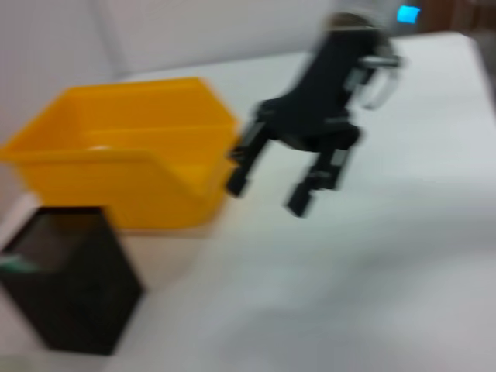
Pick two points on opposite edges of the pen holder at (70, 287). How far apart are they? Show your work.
Physical span ≈ 13.3 cm
Edges: (28, 218), (119, 340)
Span in pixels = √((119 - 28)² + (340 - 218)²) = 152 px
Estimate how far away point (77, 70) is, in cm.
80.0
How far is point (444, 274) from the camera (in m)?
0.396
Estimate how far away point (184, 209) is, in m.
0.491
